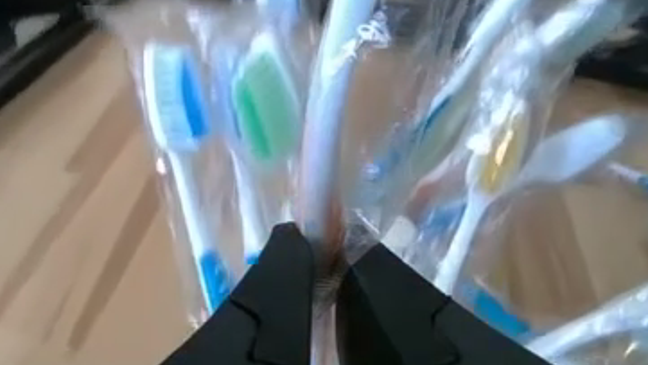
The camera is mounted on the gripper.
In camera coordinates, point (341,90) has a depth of 4.1 inches.
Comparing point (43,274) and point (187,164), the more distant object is point (43,274).
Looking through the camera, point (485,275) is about 14.2 inches away.
